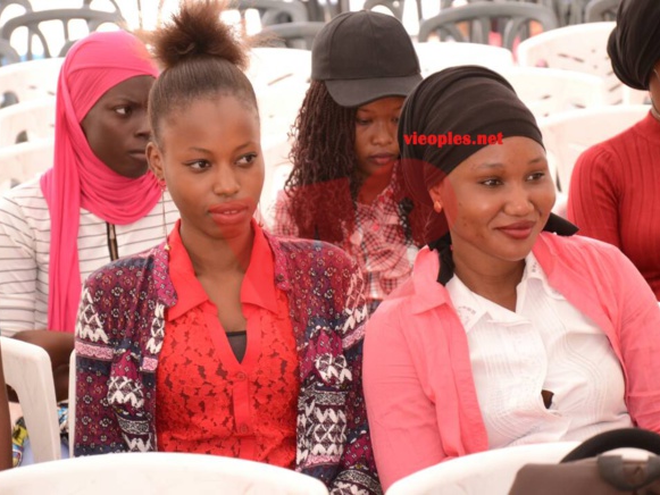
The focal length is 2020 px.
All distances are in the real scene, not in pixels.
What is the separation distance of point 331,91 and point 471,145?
4.99 ft

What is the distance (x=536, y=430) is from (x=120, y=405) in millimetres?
727

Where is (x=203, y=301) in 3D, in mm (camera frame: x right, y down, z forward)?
(-227, 97, 3643)

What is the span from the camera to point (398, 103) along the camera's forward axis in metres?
4.85

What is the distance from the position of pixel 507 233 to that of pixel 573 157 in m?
2.63

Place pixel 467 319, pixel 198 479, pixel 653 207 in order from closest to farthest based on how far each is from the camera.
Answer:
pixel 198 479, pixel 467 319, pixel 653 207

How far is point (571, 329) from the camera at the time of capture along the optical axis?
3.45m

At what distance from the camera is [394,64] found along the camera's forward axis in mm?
4930

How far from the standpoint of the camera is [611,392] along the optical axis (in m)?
3.41

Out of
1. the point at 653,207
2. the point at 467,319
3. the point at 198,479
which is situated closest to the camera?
the point at 198,479

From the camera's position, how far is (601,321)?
3.43m

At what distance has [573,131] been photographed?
6.01 meters

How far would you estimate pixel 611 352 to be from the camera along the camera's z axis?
11.4 ft

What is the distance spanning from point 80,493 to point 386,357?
858 mm

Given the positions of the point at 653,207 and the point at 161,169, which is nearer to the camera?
the point at 161,169

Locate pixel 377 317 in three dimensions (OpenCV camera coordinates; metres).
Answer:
(0.08, 0.12, 3.51)

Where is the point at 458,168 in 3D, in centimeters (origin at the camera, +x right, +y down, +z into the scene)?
(22, -14, 351)

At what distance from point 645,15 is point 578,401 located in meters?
1.32

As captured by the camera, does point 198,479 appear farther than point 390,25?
No

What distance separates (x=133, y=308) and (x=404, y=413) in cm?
55

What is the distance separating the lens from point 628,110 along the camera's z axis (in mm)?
6035

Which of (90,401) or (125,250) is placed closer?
(90,401)

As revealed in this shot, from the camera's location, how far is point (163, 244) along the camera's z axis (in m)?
3.81
